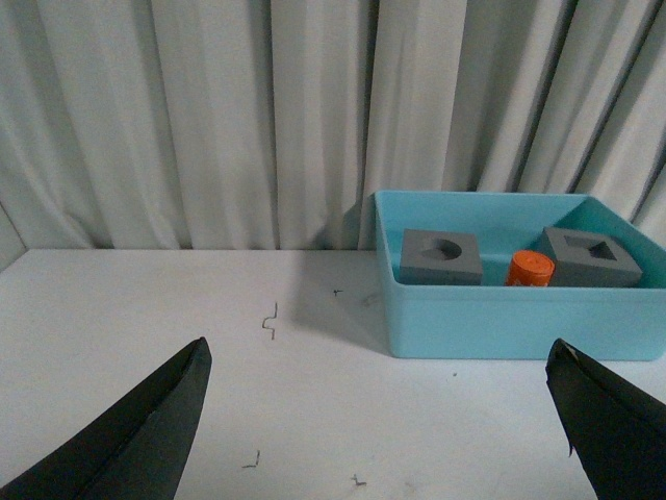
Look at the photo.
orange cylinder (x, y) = x=532, y=269
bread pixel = not in this picture
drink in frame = no
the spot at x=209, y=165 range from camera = 22.2 in
